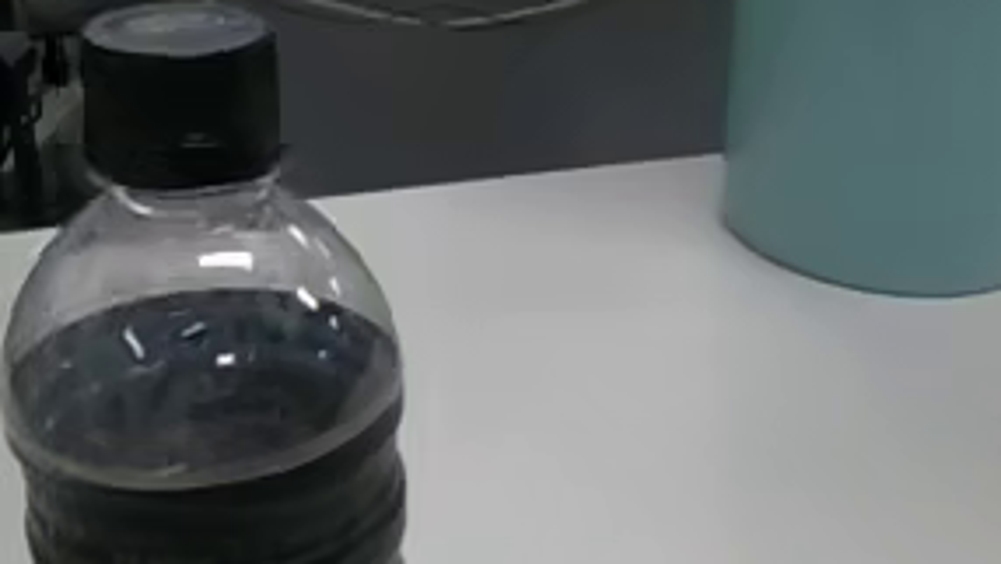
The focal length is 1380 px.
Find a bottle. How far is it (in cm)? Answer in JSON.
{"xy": [201, 418], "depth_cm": 21.6}
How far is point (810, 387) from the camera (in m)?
0.49
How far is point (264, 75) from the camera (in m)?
0.22
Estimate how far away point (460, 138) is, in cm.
307.6
